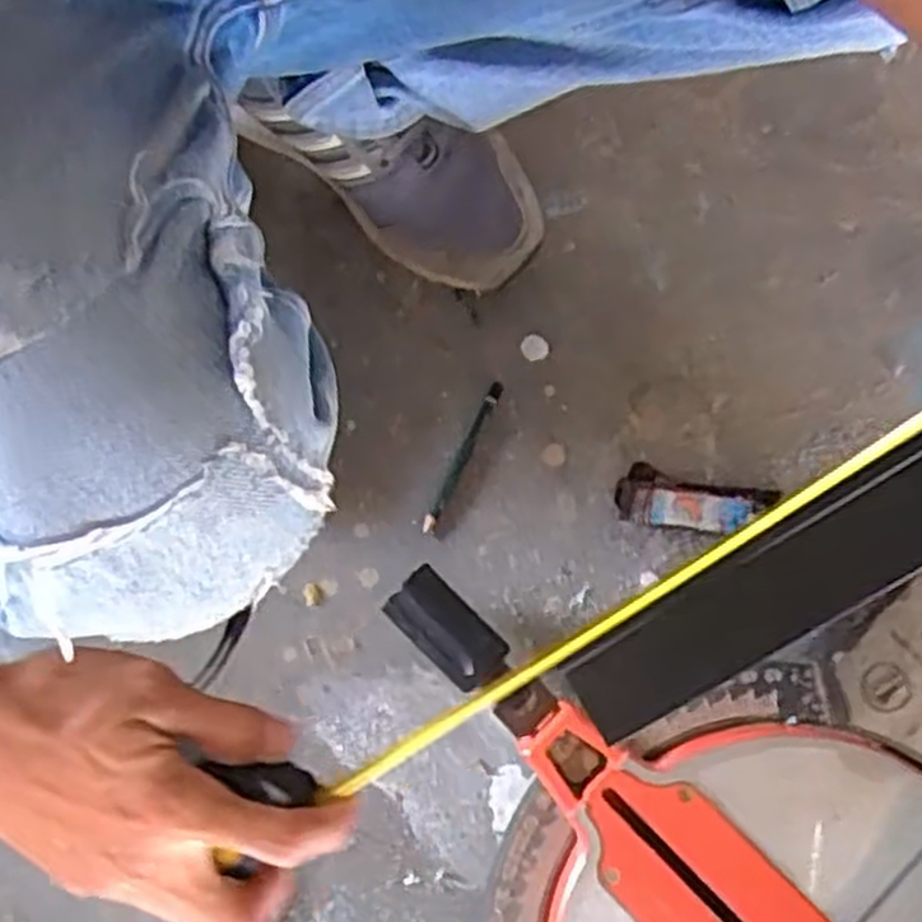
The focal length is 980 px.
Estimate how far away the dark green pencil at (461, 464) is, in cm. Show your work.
Edge pixels: (499, 381), (424, 533)
Physical size parallel to the image plane ≈ 11.3 cm
Apparent size = √((499 − 424)² + (533 − 381)²) = 169 px
Depth = focal length × physical size ÷ apparent size = 980 × 11.3 ÷ 169 = 65.5 cm
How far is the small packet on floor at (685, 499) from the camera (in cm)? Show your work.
Edge pixels: (618, 480), (765, 511)
Physical size parallel to the image plane ≈ 9.9 cm
Apparent size = √((765 − 618)² + (511 − 480)²) = 150 px
Depth = focal length × physical size ÷ apparent size = 980 × 9.9 ÷ 150 = 64.7 cm
